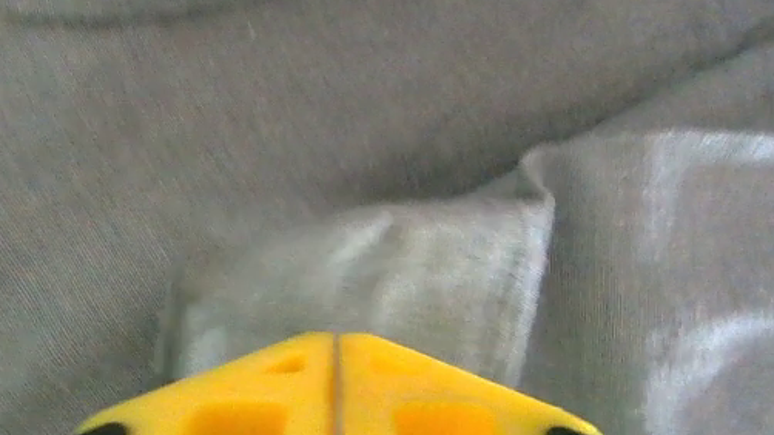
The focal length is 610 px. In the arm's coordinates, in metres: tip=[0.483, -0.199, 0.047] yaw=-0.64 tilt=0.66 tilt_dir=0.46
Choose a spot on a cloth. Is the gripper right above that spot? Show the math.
Cloth: pixel (36, 173)
Spot straight below the gripper: (287, 330)
Gap right in the picture ≈ -0.048 m
Gap up in the picture ≈ 0.031 m
Picture right, in the arm's axes = (cos(yaw), sin(yaw)) = (cos(-0.64), sin(-0.64)) = (0.802, -0.597)
Picture up, in the arm's axes = (-sin(yaw), cos(yaw)) = (0.597, 0.802)
Move = gap right × picture right + gap up × picture up = -0.048 × (0.802, -0.597) + 0.031 × (0.597, 0.802) = (-0.020, 0.054) m
New position = tip + move = (0.483, -0.199) + (-0.020, 0.054) = (0.463, -0.145) m
Distance to move = √((-0.020)² + 0.054²) = 0.058 m
Lined up (within 0.02 m)? 0.058 ≥ 0.02, so no
